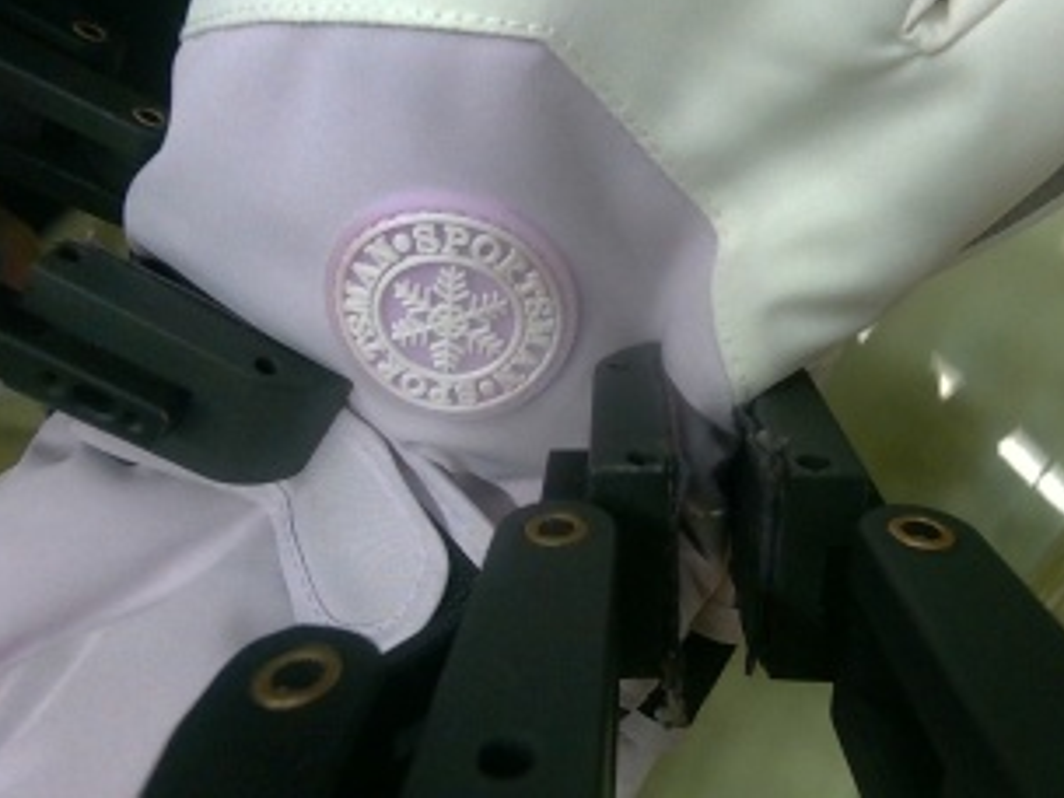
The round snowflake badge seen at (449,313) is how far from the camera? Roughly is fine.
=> 0.09 metres
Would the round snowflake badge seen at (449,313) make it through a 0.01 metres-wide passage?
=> No
